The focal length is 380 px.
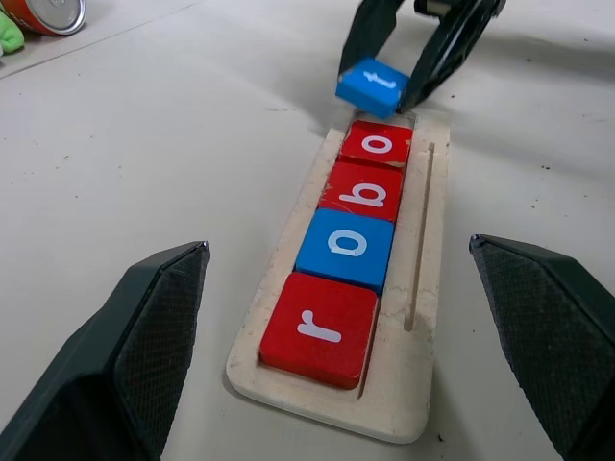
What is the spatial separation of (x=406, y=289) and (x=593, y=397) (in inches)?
2.99

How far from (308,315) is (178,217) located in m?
0.077

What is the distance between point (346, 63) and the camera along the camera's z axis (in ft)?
0.635

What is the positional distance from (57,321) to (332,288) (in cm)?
9.5

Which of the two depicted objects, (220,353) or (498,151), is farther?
(498,151)

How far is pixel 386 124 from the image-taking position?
0.195 m

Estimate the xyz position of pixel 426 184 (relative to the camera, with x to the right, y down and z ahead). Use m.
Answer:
(0.054, -0.021, 0.174)

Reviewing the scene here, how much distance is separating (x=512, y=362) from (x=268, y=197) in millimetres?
117

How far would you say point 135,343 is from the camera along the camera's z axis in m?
0.062

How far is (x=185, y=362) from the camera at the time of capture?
0.085 metres

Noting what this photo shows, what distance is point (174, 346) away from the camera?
7.6cm

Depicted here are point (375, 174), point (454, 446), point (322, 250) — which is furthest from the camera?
point (375, 174)

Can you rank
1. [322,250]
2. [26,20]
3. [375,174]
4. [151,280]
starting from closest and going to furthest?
[151,280]
[322,250]
[375,174]
[26,20]

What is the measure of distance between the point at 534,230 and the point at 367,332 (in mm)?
91

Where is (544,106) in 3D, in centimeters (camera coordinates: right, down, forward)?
(14.0, -7.5, 22.2)

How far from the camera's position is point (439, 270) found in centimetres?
14.1

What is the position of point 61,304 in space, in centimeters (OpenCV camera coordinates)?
(-8.8, 2.6, 13.2)

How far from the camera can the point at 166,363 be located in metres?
0.073

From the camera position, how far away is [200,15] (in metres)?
0.322

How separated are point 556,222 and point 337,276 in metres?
0.102

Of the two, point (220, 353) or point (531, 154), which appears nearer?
point (220, 353)

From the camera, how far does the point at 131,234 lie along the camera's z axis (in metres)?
0.154

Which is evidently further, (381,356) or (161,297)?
(381,356)
